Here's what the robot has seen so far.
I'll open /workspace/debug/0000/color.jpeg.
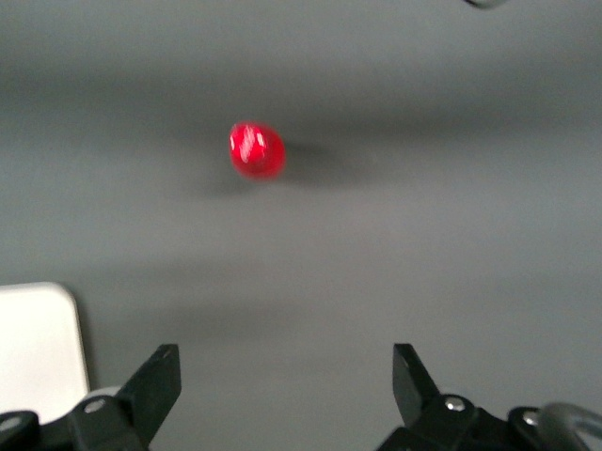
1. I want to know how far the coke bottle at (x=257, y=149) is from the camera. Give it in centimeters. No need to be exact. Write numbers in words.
Twenty-seven centimetres
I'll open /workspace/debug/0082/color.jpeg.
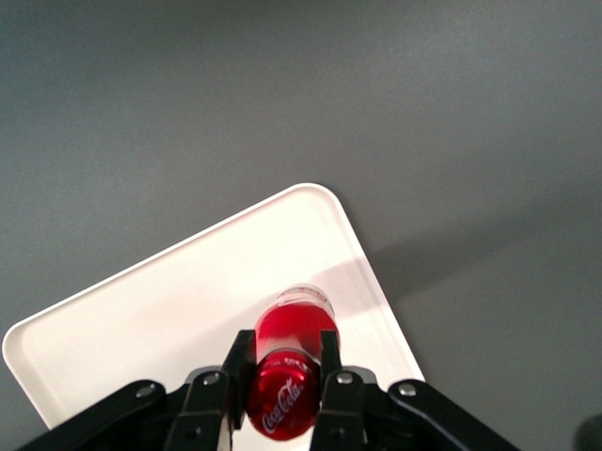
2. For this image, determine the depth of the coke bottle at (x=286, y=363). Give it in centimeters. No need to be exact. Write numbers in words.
Thirteen centimetres
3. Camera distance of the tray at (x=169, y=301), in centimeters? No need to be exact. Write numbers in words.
Thirty-five centimetres
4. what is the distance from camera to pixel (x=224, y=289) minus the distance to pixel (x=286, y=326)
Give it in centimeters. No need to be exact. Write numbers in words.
Eighteen centimetres
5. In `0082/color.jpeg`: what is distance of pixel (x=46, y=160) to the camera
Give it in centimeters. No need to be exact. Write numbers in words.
Thirty-four centimetres
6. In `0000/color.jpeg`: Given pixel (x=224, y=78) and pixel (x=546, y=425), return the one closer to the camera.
Pixel (x=546, y=425)
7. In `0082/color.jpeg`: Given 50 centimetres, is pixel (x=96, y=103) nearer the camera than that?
Yes
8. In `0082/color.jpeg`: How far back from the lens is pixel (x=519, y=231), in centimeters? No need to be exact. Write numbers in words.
Thirty-five centimetres
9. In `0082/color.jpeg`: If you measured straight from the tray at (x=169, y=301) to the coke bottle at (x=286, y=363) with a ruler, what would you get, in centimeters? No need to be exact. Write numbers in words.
Twenty-six centimetres
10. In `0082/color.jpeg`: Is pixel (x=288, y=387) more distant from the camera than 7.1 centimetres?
Yes
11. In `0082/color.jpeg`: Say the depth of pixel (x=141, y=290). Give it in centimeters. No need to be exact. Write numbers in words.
Thirty-five centimetres
